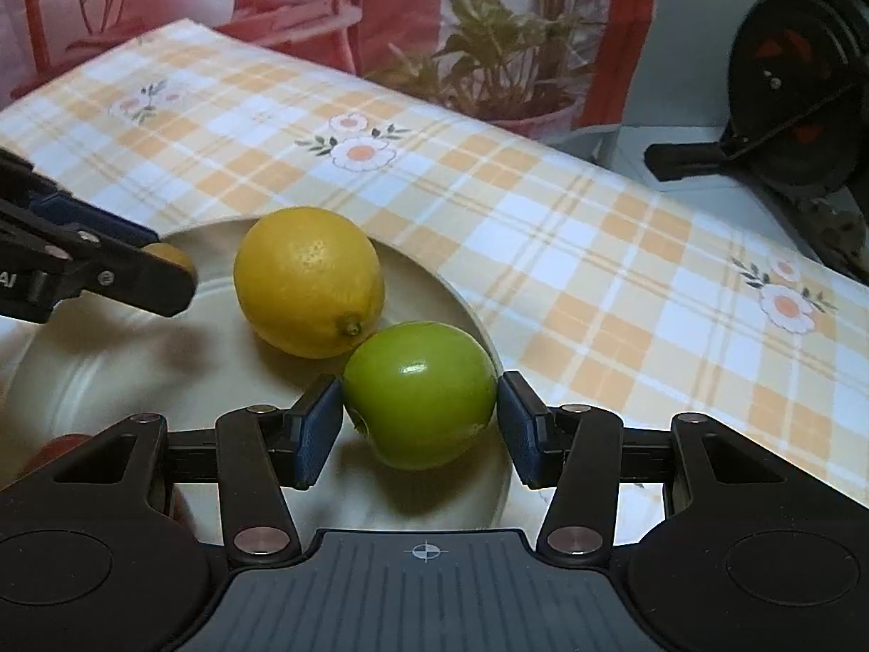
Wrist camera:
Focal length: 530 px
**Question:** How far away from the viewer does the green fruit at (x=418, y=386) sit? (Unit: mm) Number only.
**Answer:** 129

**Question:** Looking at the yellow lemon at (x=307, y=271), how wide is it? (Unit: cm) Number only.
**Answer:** 5.5

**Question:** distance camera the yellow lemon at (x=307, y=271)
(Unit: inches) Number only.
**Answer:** 7.1

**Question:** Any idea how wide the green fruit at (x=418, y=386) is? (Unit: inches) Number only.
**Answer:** 1.5

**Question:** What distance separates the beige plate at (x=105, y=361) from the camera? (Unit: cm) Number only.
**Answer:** 20.0

